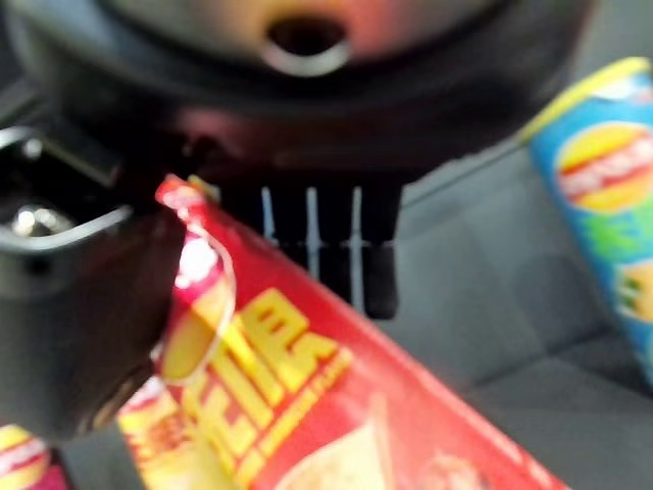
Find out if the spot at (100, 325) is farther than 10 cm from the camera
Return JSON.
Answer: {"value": false}
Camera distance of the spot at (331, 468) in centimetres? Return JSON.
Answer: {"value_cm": 7.4}
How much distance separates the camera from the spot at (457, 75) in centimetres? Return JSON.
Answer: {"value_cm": 5.1}
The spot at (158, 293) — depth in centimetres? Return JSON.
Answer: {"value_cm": 8.5}
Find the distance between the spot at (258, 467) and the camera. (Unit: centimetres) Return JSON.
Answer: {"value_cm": 7.8}
